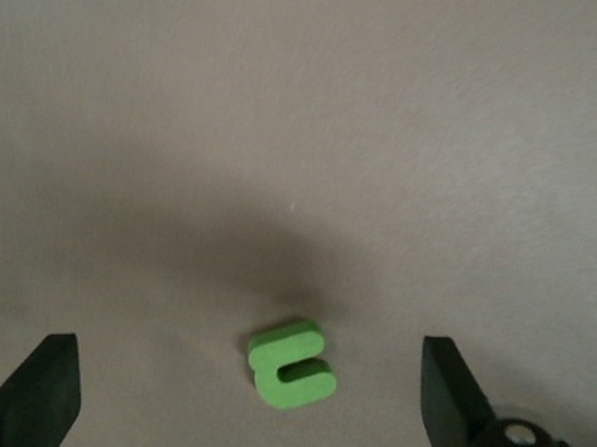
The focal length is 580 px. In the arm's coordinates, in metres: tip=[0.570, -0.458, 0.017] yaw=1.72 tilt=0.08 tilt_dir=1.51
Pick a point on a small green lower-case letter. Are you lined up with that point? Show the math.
Small green lower-case letter: at (293, 378)
Where the gripper would land: (249, 348)
Offset right in the image: about 0.013 m
Offset up in the image: about -0.011 m
Image right, in the arm's axes = (cos(yaw), sin(yaw)) = (cos(1.72), sin(1.72)) = (-0.149, 0.989)
Image up, in the arm's axes = (-sin(yaw), cos(yaw)) = (-0.989, -0.149)
Move = offset right * image right + offset up * image up = 0.013 * (-0.149, 0.989) + (-0.011) * (-0.989, -0.149) = (0.009, 0.014) m
Goal = tip + move = (0.570, -0.458) + (0.009, 0.014) = (0.579, -0.444) m
Length of the move = sqrt(0.009^2 + 0.014^2) = 0.017 m
Lined up (within 0.02 m)? 0.017 < 0.02, so yes
